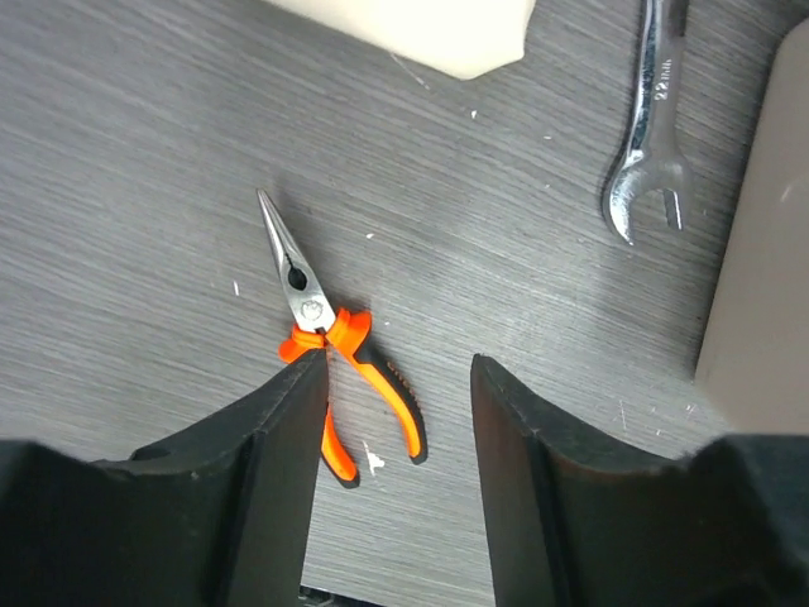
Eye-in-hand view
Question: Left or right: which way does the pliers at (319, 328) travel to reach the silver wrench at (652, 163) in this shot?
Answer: right

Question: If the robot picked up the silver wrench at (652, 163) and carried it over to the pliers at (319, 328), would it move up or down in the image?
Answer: down

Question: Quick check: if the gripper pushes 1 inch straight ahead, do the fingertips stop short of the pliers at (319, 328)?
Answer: yes

